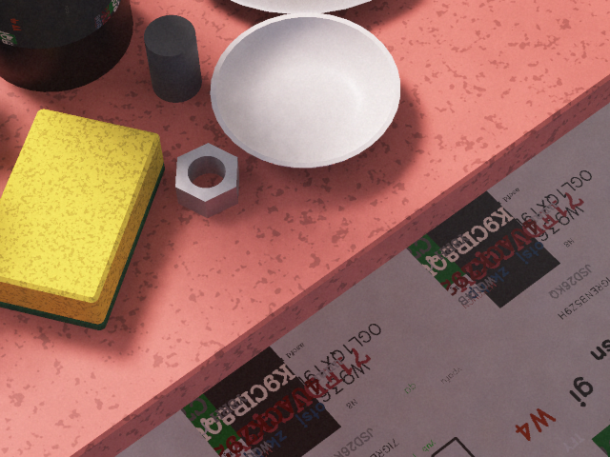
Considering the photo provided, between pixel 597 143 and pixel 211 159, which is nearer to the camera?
pixel 211 159

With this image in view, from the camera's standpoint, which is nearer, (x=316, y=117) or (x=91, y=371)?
(x=91, y=371)

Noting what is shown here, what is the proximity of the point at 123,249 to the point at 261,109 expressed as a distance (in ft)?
0.397

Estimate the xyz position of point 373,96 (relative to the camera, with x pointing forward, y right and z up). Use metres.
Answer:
(0.932, 0.037, 0.072)

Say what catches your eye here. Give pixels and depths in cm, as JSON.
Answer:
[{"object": "sponge", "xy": [74, 216], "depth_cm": 87.0}, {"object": "nut", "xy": [204, 165], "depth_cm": 91.3}]

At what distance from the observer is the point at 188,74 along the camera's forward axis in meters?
0.927

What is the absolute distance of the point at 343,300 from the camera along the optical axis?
1.641 metres

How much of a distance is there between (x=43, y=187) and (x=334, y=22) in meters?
0.188

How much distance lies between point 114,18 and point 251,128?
9.6 cm

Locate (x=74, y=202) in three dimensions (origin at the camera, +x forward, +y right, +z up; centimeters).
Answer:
(87.4, -11.8, 1.3)

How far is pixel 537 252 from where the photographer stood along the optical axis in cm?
166.3

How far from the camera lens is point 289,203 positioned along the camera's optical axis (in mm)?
909

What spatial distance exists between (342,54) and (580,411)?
0.721 m

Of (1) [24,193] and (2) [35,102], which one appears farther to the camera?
(2) [35,102]

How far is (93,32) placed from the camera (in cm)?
92.2

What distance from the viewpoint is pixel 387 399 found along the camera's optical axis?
62.43 inches

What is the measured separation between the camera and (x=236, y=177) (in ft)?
2.949

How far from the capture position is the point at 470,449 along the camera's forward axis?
1.557 metres
